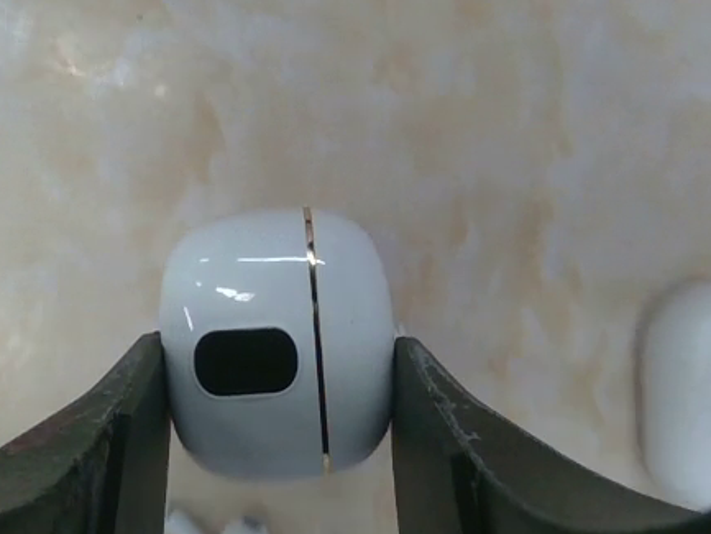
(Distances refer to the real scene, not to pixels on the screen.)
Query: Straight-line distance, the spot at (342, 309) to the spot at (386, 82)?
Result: 7.7 cm
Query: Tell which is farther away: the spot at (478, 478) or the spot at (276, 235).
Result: the spot at (276, 235)
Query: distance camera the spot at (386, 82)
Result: 18.0 cm
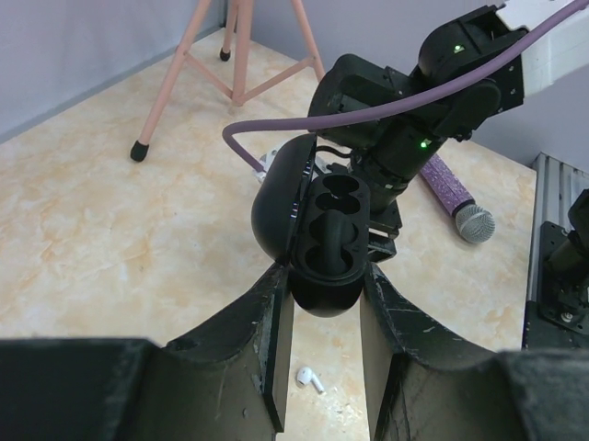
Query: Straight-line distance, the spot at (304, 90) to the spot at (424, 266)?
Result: 42.0 cm
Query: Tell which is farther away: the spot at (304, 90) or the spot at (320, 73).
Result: the spot at (304, 90)
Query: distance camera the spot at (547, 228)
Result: 61.2 cm
